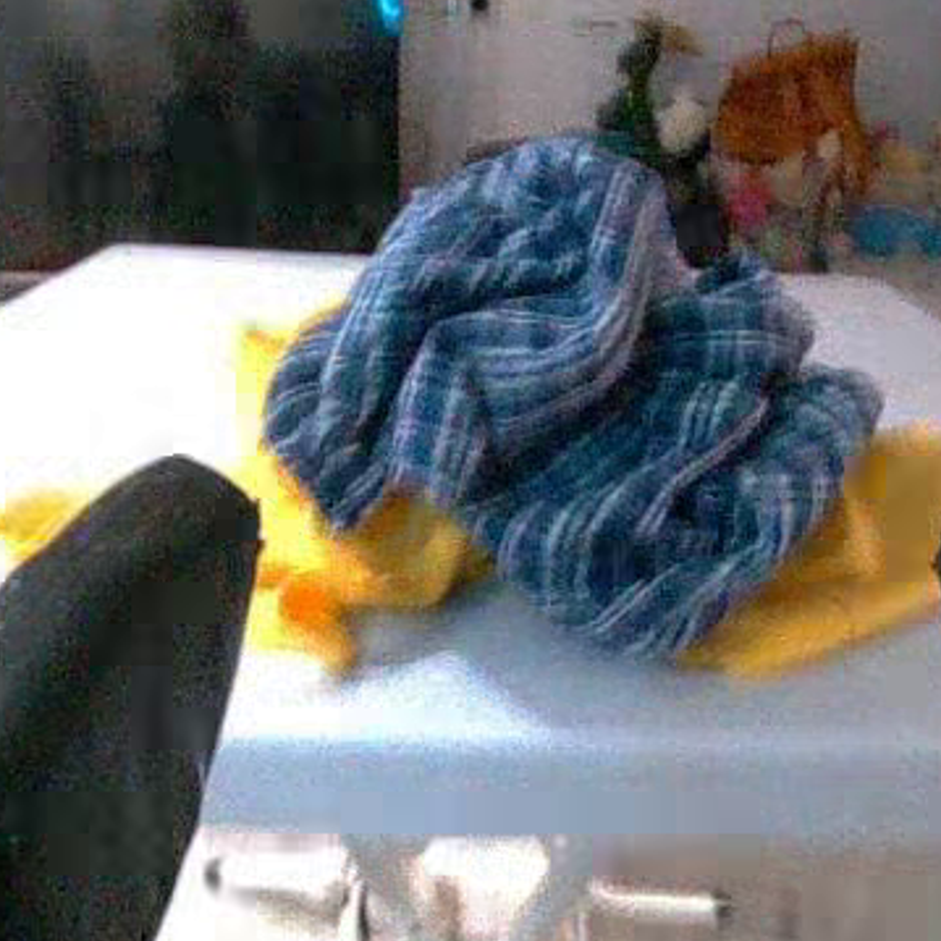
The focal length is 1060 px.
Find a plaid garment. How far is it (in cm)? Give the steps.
Position in the image: (617, 412)
Edge pixels: (378, 253), (770, 578)
Size in the image = sqrt((770 - 378)^2 + (578 - 253)^2) = 509 px
Actual size ≈ 16.3 cm
Depth = focal length * actual size / size in the image = 1060 * 16.3 / 509 = 33.9 cm
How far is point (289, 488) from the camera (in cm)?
40.8
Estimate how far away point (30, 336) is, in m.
0.748
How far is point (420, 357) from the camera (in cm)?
32.9
